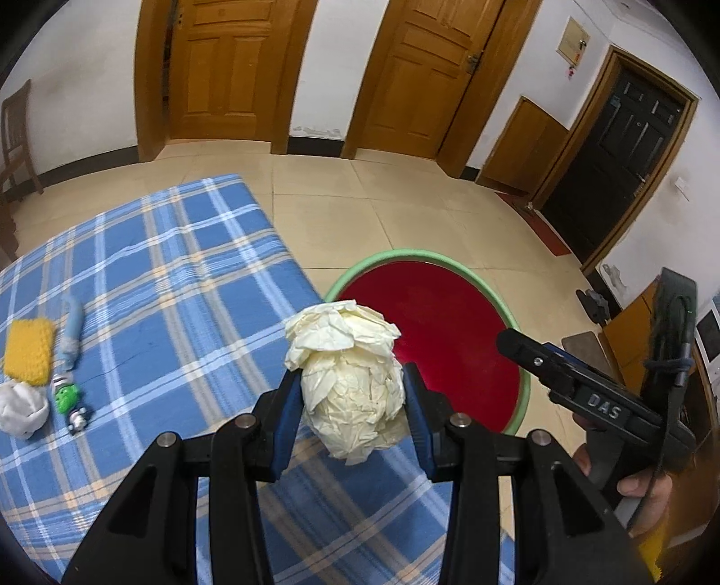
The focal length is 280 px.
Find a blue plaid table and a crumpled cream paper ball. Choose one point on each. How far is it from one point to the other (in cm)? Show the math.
Blue plaid table: at (157, 279), depth ≈ 19.9 cm
Crumpled cream paper ball: at (348, 382), depth ≈ 10.0 cm
Offset across the image ≈ 18.0 cm
Depth offset = 19.9 - 10.0 = 9.9 cm
Total distance = sqrt(offset across the image^2 + depth offset^2) = sqrt(18.0^2 + 9.9^2) = 20.5 cm
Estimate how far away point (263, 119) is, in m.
1.46
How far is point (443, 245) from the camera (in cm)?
132.0
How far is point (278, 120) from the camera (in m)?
1.34
